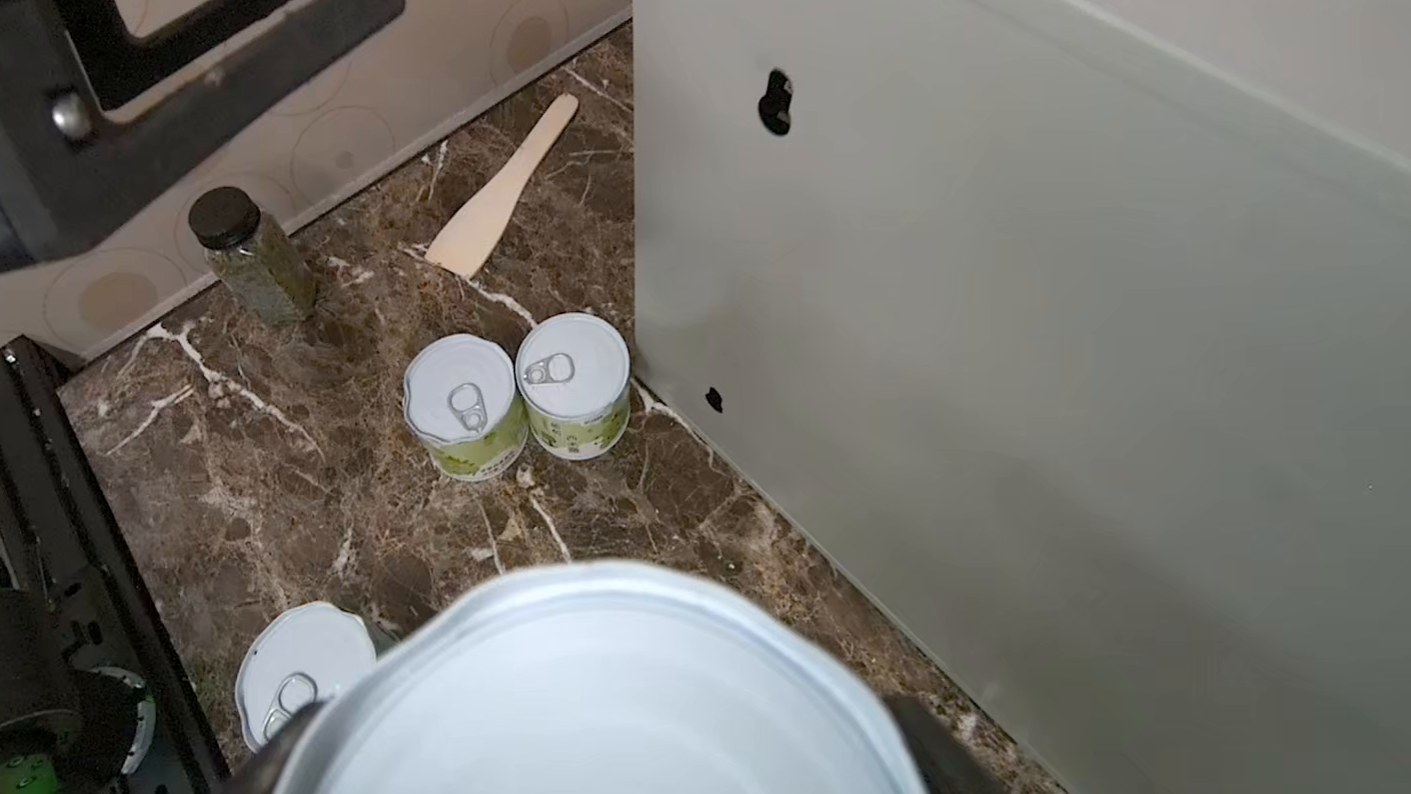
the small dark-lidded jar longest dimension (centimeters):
11
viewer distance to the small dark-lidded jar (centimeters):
47
